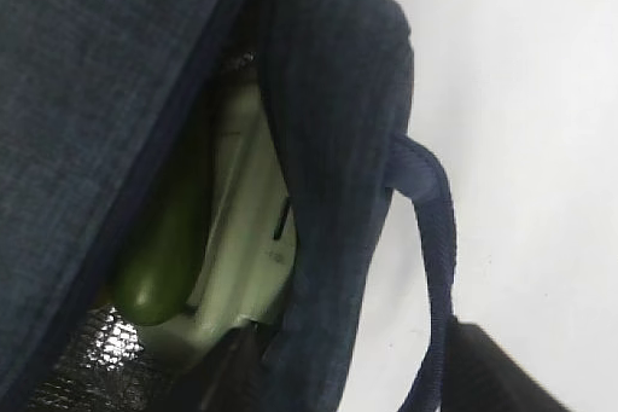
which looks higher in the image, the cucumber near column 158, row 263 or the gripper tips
the cucumber near column 158, row 263
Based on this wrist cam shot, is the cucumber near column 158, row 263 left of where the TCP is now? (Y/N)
Y
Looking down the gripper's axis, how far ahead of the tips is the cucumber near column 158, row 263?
10.9 cm
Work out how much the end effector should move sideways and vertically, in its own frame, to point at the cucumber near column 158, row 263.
left 7.4 cm / down 3.0 cm
